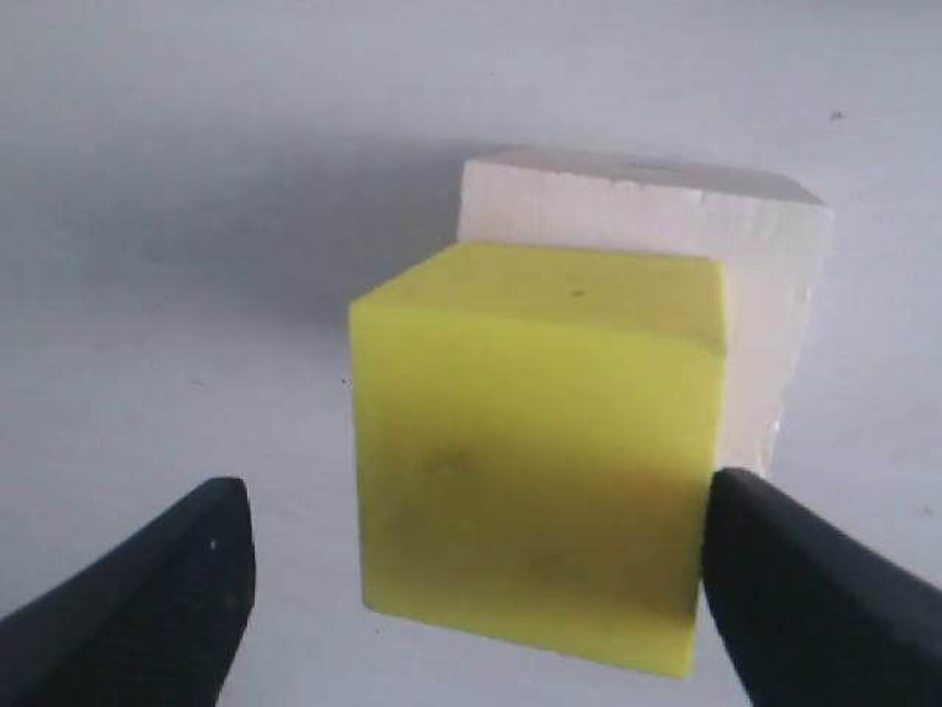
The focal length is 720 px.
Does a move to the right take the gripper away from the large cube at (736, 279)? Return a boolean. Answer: False
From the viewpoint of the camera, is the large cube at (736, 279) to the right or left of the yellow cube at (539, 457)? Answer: Right
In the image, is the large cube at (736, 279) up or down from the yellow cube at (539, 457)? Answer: Up
